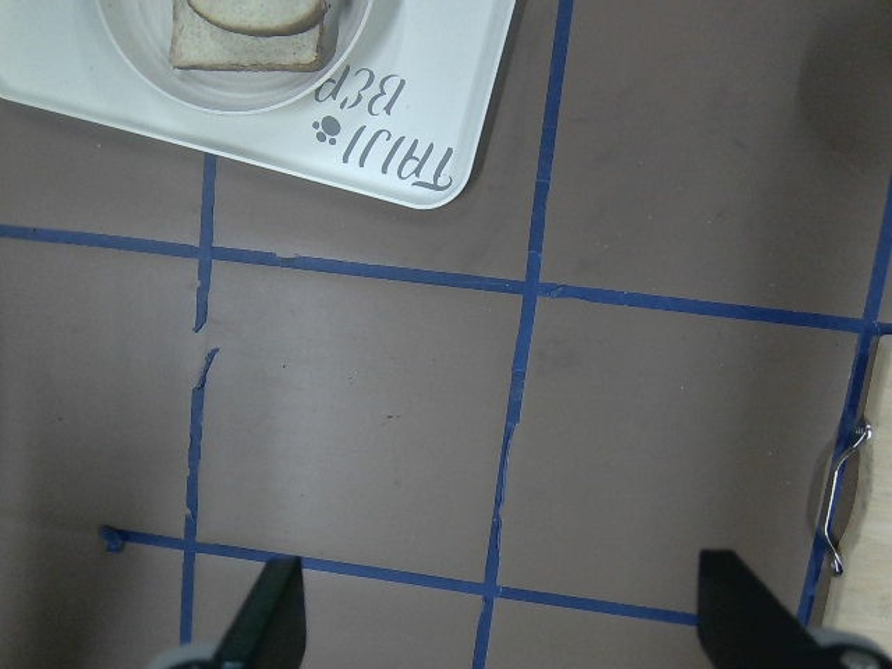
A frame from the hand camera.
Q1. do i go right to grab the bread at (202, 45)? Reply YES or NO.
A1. NO

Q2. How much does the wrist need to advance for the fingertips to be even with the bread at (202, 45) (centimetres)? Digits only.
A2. 31.5

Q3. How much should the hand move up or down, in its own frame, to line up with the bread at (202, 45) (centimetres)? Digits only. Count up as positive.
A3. +22.5

